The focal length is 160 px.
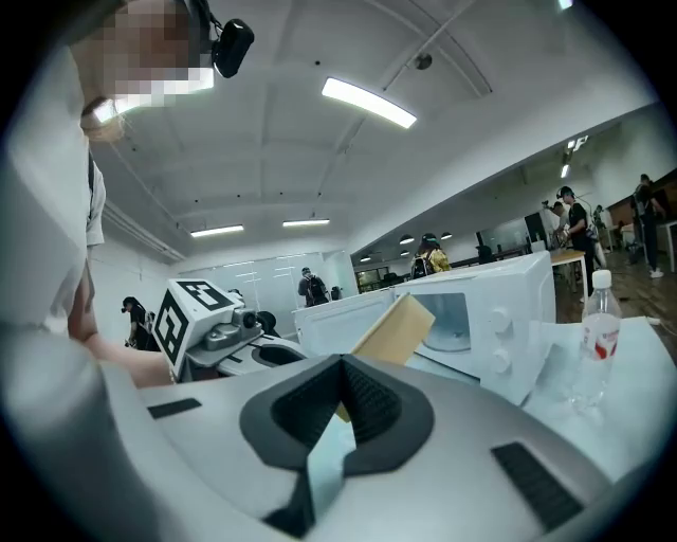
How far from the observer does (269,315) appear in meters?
1.17

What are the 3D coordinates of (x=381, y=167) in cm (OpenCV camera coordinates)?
(97.3, -257.2, 344.1)

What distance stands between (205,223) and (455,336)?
5.30 metres

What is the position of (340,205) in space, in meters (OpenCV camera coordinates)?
(-0.042, -2.061, 4.691)

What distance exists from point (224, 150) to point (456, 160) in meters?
4.00

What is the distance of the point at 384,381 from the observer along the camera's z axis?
64mm

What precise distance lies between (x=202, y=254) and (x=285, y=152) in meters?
3.52

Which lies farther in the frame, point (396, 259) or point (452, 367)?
point (396, 259)

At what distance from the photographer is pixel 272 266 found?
4410 mm

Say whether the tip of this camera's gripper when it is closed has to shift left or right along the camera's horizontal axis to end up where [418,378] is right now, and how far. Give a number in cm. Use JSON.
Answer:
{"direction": "right", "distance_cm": 4.3}

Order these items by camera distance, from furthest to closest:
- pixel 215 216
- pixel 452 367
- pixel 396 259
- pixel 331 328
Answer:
pixel 396 259 → pixel 215 216 → pixel 331 328 → pixel 452 367

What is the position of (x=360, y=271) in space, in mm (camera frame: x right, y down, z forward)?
(652, -52, 5530)

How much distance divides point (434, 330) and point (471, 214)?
513.0 cm

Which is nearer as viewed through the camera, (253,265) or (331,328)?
(331,328)

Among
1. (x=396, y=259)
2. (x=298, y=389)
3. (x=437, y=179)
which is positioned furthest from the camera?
(x=396, y=259)

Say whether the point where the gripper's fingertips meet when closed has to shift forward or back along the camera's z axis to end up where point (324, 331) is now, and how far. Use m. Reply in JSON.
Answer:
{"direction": "forward", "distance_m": 0.393}

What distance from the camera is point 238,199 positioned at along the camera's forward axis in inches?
133.04

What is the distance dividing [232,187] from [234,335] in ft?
13.68

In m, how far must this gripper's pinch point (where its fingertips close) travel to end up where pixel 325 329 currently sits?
0.42

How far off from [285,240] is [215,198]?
2.21 metres

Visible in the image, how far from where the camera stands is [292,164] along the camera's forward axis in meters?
2.93

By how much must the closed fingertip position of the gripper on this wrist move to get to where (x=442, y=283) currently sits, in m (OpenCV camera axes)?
(0.247, -0.029, 0.236)

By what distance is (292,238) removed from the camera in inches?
185.70

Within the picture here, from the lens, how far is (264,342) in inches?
6.38

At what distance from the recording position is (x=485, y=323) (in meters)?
0.22

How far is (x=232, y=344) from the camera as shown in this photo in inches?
5.05
